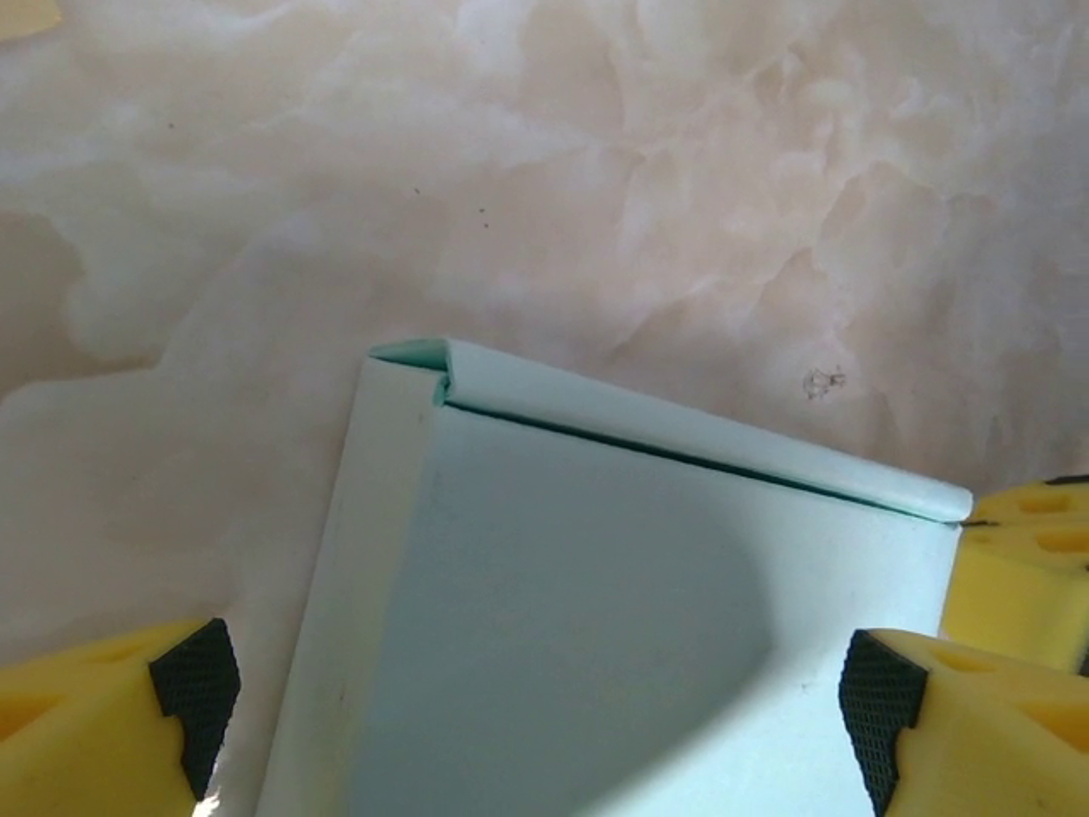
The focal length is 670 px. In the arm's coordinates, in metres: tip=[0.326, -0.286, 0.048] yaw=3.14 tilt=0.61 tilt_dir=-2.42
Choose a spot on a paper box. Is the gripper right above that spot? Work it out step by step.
Paper box: pixel (596, 630)
Going straight down, the gripper lands at: (538, 658)
Offset right in the picture: about 0.003 m
Offset up in the picture: about 0.007 m
Picture right, in the arm's axes = (cos(yaw), sin(yaw)) = (cos(3.14), sin(3.14)) = (-1.000, 0.002)
Picture up, in the arm's axes = (-sin(yaw), cos(yaw)) = (-0.002, -1.000)
Move = offset right * picture right + offset up * picture up = 0.003 * (-1.000, 0.002) + 0.007 * (-0.002, -1.000) = (-0.003, -0.007) m
Goal = tip + move = (0.326, -0.286) + (-0.003, -0.007) = (0.323, -0.293) m
Distance to move = sqrt((-0.003)^2 + (-0.007)^2) = 0.008 m
Lined up (within 0.02 m)? 0.008 < 0.02, so yes
